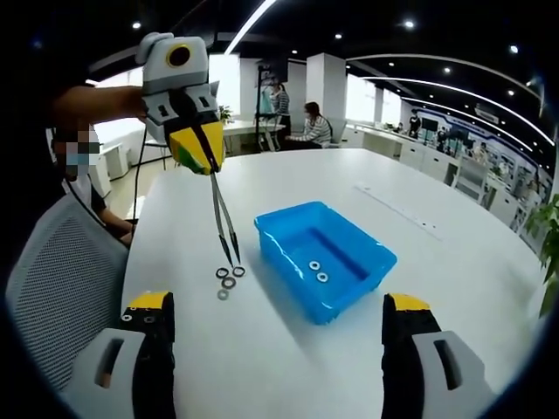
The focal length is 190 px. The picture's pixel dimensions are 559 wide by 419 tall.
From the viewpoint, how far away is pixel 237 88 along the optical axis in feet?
11.398

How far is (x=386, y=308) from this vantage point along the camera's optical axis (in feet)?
0.300

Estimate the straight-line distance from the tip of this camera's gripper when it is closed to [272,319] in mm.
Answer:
81

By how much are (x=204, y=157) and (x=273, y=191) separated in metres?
0.332

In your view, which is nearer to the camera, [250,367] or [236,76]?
[250,367]

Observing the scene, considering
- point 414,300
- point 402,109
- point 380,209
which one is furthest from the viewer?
point 402,109

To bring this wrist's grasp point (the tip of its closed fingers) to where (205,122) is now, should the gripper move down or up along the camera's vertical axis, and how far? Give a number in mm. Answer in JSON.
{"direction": "up", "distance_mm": 145}

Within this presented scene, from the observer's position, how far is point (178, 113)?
0.141m

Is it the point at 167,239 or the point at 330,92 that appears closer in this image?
the point at 167,239

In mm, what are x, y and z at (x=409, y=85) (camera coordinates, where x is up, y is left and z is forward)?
(3975, -3997, 3616)

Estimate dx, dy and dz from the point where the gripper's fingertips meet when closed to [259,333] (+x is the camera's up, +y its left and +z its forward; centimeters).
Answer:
(-6.5, 2.6, 4.1)

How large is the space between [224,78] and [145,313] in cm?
460.2

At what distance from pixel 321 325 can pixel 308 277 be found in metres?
0.071

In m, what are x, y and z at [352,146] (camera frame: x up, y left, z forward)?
(1.223, -1.300, 3.000)

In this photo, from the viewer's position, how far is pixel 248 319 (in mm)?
181

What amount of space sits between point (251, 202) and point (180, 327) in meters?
0.298

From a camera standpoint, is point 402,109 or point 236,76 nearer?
point 236,76

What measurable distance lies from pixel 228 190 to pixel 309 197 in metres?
0.206

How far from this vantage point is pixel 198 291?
0.678 feet

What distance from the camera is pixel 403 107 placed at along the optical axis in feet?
15.366

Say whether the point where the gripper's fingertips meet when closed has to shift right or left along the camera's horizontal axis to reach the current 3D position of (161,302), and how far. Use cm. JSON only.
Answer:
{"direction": "left", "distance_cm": 7.2}

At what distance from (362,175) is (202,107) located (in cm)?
59.3

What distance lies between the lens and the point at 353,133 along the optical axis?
289.2 centimetres

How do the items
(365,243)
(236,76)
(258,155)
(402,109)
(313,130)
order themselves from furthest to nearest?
1. (402,109)
2. (236,76)
3. (313,130)
4. (258,155)
5. (365,243)

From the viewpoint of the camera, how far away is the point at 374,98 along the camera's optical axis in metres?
4.358

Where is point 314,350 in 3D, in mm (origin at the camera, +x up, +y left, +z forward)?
(-139, -34, 148)

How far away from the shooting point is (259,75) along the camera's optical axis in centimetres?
155.3
